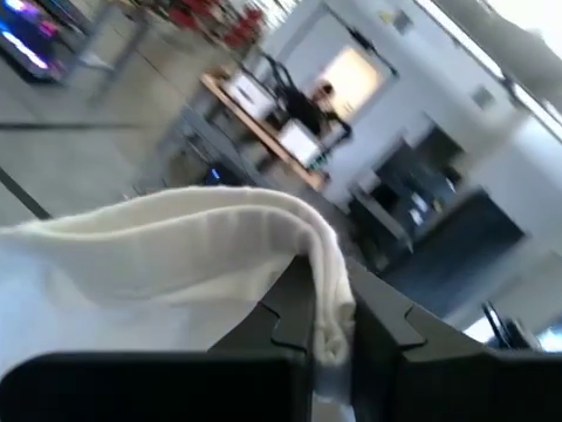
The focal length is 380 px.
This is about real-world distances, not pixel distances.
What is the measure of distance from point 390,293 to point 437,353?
2.3 centimetres

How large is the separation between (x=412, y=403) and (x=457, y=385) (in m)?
0.014

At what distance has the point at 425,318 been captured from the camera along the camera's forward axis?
0.067 metres

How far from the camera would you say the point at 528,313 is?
3.159 metres

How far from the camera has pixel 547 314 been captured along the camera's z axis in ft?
9.735

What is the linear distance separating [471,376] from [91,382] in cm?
3.8

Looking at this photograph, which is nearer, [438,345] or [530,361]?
[530,361]

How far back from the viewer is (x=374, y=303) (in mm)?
74

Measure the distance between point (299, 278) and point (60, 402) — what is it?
57 mm

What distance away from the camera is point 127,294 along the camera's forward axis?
13.5cm

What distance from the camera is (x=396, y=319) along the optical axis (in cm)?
6.7

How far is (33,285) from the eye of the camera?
136 millimetres

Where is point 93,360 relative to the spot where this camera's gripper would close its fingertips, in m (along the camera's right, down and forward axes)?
(-0.028, -0.006, -0.075)

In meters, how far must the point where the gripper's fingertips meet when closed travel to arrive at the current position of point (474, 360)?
0.070

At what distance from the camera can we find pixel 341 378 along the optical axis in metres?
0.083

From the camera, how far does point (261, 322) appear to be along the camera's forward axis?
6.6 cm

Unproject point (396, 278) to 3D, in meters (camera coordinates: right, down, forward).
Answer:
(1.202, 0.703, 3.959)

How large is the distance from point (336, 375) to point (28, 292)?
11.6 cm

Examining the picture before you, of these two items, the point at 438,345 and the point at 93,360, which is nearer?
the point at 93,360

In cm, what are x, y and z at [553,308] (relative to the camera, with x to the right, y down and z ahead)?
(215.5, 77.4, 297.5)

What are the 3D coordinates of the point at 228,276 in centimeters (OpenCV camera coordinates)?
(-1.8, 2.2, 13.1)

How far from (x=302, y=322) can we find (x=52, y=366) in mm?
41
